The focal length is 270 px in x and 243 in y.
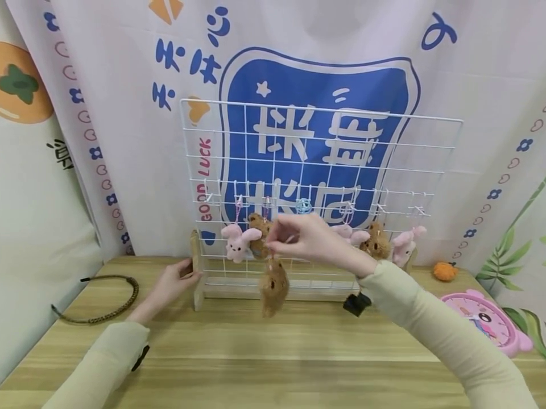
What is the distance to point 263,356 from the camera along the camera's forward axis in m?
0.517

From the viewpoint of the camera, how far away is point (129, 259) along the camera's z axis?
0.764 meters

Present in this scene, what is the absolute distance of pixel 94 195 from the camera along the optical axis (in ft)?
2.184

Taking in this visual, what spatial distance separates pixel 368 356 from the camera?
20.48 inches

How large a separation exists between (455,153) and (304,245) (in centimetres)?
45.1

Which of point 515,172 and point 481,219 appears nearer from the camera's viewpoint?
point 515,172

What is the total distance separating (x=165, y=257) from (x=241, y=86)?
1.749 feet

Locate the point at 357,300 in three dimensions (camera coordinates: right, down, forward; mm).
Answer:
(112, 141, 355)

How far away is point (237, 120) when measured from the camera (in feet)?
1.852

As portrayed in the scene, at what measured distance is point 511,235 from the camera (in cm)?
64.5

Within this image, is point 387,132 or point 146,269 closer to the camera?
point 387,132

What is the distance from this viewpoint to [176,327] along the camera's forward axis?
56.4 centimetres

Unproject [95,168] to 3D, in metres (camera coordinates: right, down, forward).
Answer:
(-0.409, -0.094, 0.665)

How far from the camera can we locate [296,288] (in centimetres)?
63.2

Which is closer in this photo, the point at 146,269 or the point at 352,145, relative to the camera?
the point at 352,145

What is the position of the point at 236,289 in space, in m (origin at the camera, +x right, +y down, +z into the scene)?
(-0.085, 0.220, 0.641)

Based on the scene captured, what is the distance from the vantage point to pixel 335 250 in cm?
35.2

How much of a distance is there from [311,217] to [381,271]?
116 mm

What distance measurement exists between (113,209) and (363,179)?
2.082 feet

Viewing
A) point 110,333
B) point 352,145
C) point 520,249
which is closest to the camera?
point 110,333

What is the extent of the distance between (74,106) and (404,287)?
2.323 feet

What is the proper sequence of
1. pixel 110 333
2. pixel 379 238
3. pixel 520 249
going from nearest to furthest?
pixel 110 333 < pixel 379 238 < pixel 520 249

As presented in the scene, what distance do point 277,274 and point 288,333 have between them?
232 millimetres
